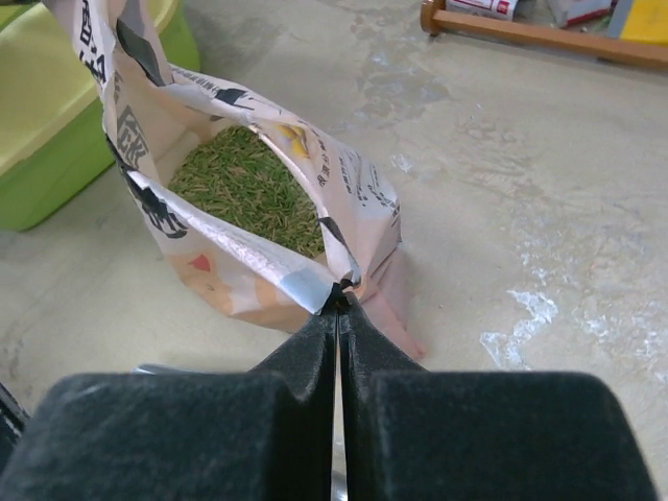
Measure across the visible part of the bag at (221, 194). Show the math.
Real size ≈ 8.5 cm
Edges: (172, 264), (282, 108)
Size in the image = √((282 − 172)² + (264 − 108)²) = 191 px
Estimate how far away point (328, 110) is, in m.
0.41
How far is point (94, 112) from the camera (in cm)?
40.2
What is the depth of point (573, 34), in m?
0.32
